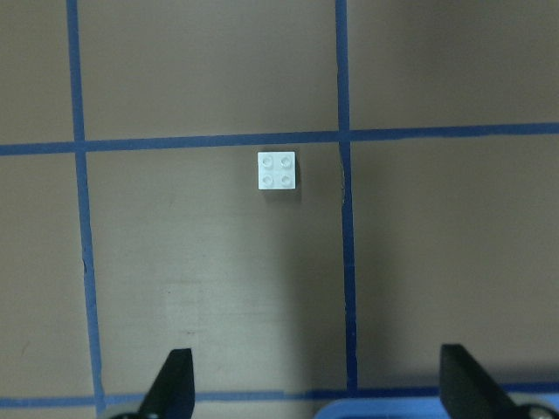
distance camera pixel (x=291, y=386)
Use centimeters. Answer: 39 cm
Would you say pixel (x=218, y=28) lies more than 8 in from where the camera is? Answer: yes
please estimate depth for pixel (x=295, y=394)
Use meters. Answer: 0.39 m
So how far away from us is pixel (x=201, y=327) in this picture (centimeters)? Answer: 38 cm
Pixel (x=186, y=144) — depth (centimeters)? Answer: 37 cm
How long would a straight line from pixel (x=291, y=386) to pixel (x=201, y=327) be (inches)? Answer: 4 in
